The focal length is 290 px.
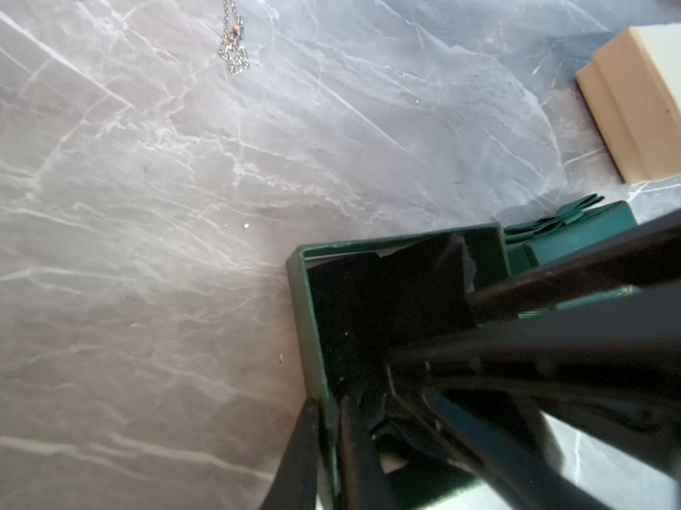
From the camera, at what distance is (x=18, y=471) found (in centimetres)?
8.5

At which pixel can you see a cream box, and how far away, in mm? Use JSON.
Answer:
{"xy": [660, 101], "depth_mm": 174}

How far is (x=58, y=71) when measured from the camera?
107mm

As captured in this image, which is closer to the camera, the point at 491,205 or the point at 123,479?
the point at 123,479

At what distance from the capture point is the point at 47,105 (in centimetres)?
10.4

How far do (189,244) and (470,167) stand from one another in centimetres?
14.9

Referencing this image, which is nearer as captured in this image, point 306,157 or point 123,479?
point 123,479

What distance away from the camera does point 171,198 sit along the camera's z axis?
112 mm

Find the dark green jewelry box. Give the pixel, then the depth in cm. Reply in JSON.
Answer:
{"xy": [307, 318], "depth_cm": 10.3}

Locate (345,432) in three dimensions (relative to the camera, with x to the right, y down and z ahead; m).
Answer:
(0.001, 0.045, 0.079)

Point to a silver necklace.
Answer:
(234,53)

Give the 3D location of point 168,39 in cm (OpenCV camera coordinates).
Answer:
(-7.6, -8.9, 12.3)

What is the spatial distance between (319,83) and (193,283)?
4.26 inches

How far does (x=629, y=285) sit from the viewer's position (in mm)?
77

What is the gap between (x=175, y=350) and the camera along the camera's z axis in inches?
4.09

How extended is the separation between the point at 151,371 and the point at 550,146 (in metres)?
0.244

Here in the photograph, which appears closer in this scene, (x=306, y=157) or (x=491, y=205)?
(x=306, y=157)

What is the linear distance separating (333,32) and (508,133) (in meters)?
0.118

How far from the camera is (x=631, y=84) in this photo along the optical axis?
0.596 feet

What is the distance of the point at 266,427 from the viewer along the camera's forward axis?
0.358 ft
